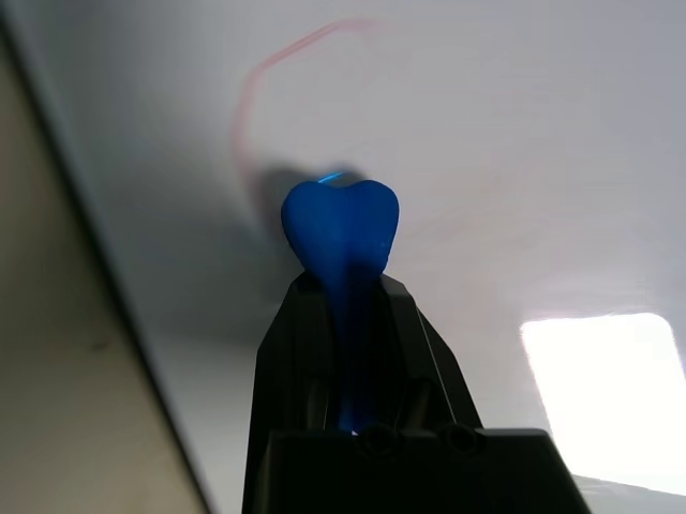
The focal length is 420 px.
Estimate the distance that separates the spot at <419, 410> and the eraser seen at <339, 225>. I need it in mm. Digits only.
58
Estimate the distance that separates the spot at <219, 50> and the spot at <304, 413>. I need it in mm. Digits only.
115
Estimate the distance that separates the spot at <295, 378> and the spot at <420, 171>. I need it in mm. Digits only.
89
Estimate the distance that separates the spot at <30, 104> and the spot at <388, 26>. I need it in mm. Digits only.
119
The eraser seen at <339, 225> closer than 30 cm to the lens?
Yes
